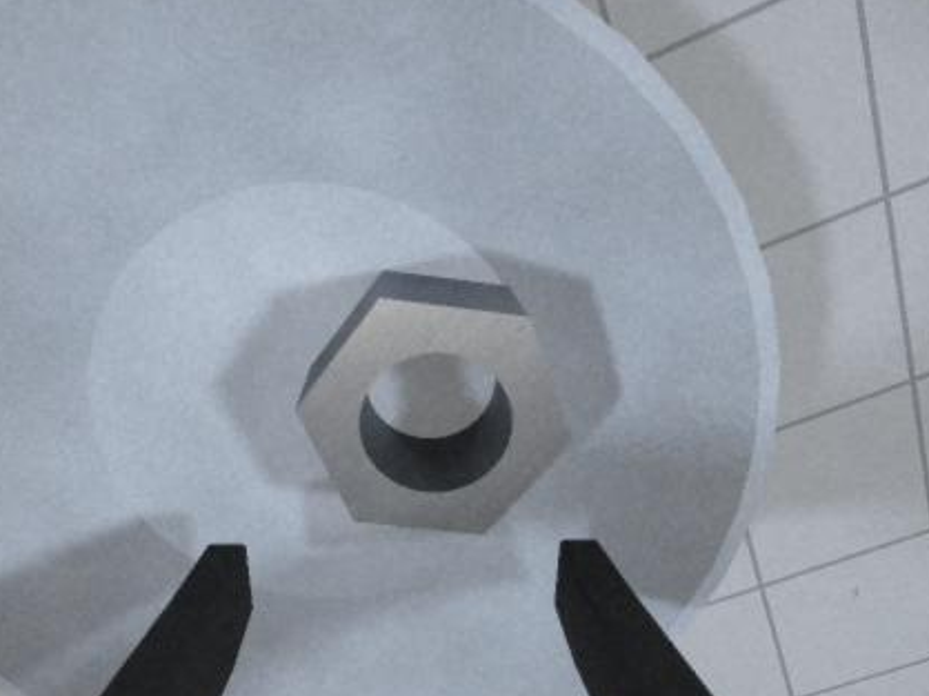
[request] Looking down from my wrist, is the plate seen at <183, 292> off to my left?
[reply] yes
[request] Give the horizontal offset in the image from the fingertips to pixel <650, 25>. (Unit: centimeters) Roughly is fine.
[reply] right: 4 centimeters
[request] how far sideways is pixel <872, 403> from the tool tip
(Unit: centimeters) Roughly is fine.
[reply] right: 9 centimeters
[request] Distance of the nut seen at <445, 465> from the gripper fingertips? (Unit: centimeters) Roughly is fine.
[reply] 2 centimeters
